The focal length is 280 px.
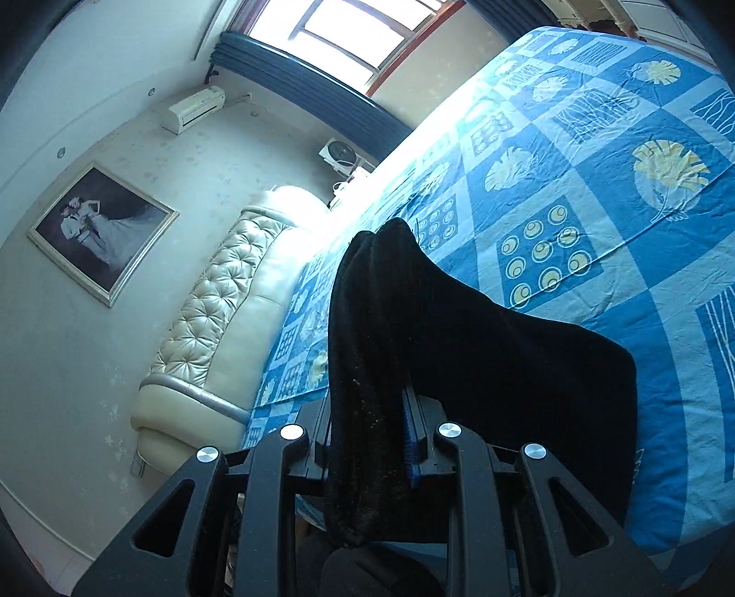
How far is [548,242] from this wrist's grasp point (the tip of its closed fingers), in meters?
0.33

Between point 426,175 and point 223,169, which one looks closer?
point 426,175

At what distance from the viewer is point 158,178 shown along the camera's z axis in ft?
5.05

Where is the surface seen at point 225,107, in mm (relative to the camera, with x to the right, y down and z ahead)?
(-1607, -2201, 2180)

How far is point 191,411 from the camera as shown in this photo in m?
1.01

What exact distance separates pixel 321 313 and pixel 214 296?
768 millimetres

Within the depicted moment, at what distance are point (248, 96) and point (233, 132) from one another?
772 mm

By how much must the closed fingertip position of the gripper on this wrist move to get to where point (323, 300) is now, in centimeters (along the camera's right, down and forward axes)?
(-19.1, -6.9, 95.0)

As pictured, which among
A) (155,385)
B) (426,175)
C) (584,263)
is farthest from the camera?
(155,385)

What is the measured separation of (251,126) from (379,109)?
1339mm

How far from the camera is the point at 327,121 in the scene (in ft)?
8.17

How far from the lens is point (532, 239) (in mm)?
347

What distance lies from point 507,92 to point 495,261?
67.4 cm

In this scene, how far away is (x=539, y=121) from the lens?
1.401ft

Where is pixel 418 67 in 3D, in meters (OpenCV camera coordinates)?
(0.457, -2.396, 2.014)

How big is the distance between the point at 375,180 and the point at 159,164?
5.987 feet

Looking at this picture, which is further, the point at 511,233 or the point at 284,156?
the point at 284,156

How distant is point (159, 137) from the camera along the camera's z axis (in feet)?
5.32

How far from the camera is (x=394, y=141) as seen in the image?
260.5 cm

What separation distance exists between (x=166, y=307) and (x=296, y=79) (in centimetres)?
249.2

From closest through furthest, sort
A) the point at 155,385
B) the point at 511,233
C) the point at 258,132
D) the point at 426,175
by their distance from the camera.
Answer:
the point at 511,233
the point at 426,175
the point at 155,385
the point at 258,132

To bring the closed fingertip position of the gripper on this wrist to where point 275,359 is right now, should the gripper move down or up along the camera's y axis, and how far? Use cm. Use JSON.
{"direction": "down", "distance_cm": 19.9}

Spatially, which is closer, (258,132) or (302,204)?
(302,204)

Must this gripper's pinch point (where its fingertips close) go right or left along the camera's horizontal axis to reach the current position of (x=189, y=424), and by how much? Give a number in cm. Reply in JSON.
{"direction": "left", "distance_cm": 80.9}

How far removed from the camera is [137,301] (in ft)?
4.12

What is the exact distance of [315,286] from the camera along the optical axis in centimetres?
129.8

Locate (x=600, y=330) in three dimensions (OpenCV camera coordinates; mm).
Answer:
(228, 22, 213)
